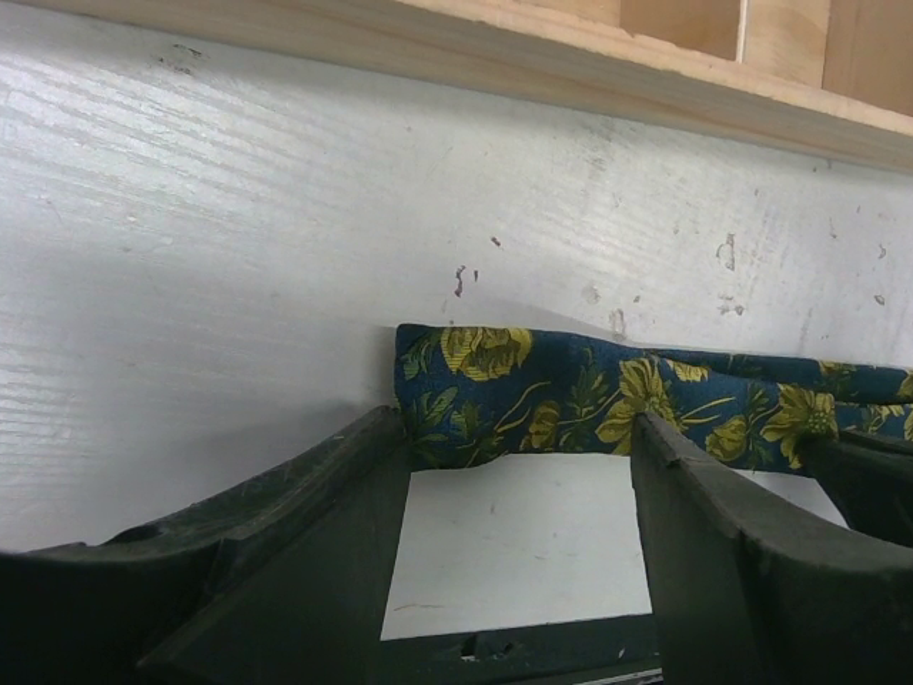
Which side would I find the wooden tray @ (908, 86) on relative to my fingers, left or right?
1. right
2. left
1
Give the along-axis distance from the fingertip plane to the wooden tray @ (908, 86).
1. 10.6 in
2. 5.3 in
2
